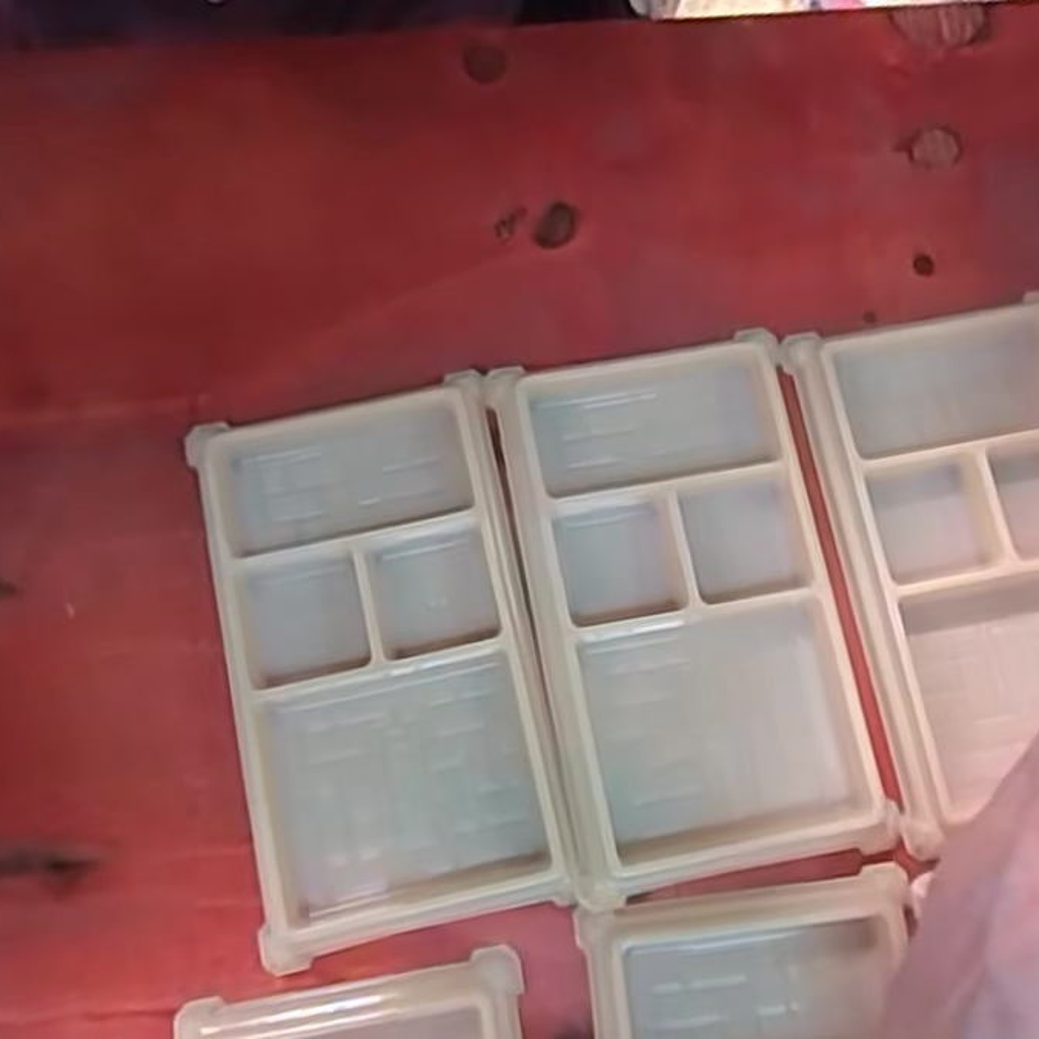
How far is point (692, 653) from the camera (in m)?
0.27
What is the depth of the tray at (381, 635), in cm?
27.2
